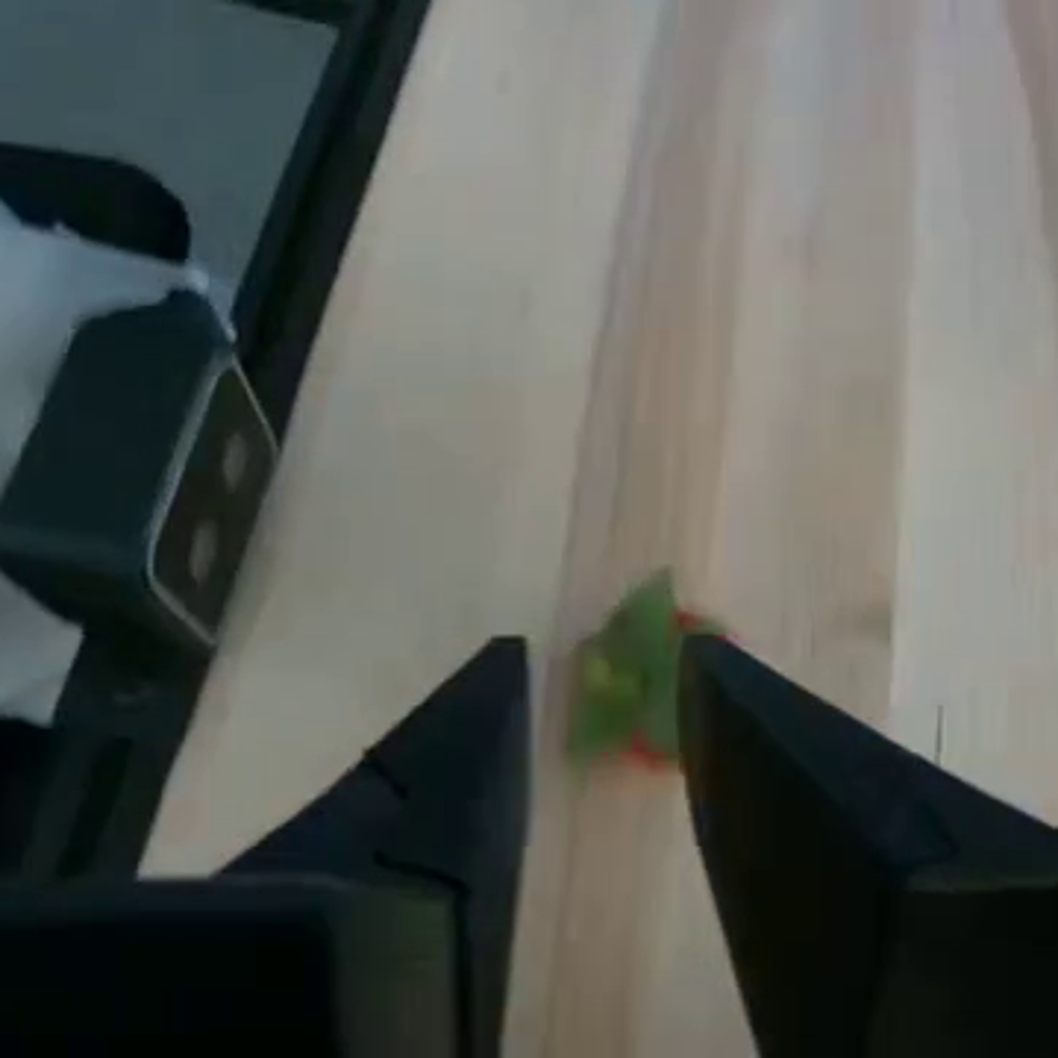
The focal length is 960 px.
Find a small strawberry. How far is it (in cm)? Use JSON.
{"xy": [633, 683], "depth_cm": 19.7}
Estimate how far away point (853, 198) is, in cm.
25.3
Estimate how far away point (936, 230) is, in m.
0.25
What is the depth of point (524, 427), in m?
0.22
